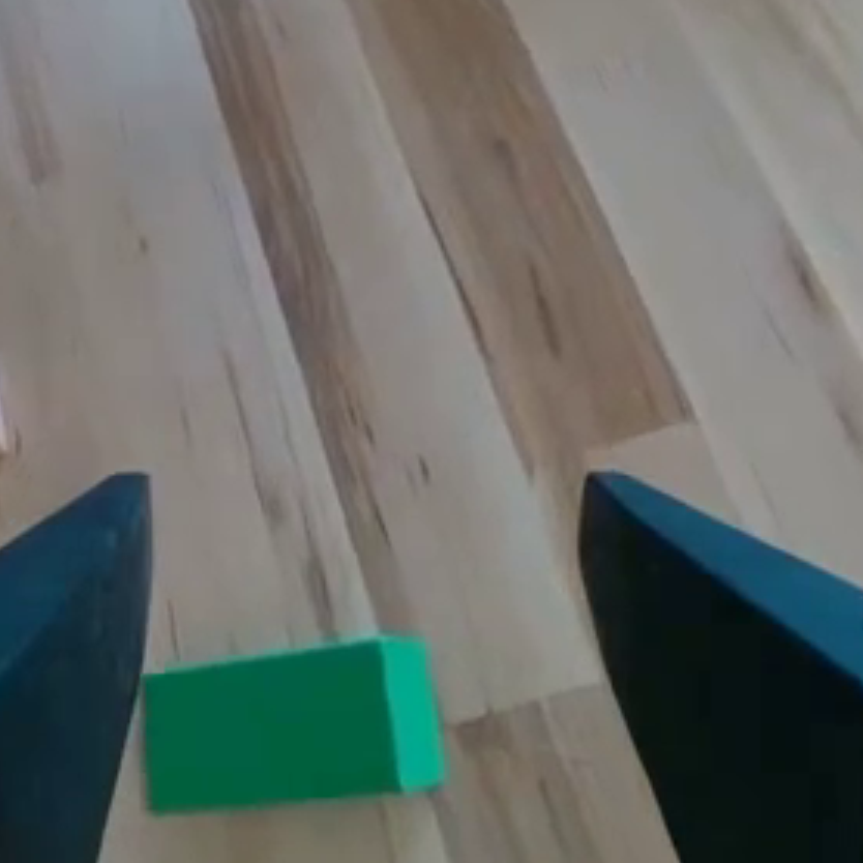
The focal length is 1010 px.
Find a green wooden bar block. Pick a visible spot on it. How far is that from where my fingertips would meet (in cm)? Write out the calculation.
Where the fingertips would meet: pixel (383, 511), depth ≈ 10.9 cm
Green wooden bar block: pixel (290, 718), depth ≈ 21.1 cm
Forward = object depth - fingertip depth = 21.1 - 10.9 = 10.2 cm
Right of the fingertips ≈ -1.0 cm
Down from the fingertips ≈ 6.1 cm
Total distance = √(forward² + right² + down²) = √(10.2² + (-1.0)² + 6.1²) = 11.9 cm
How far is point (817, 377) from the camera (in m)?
0.244
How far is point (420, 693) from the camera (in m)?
0.214
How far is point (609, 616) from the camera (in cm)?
9.7
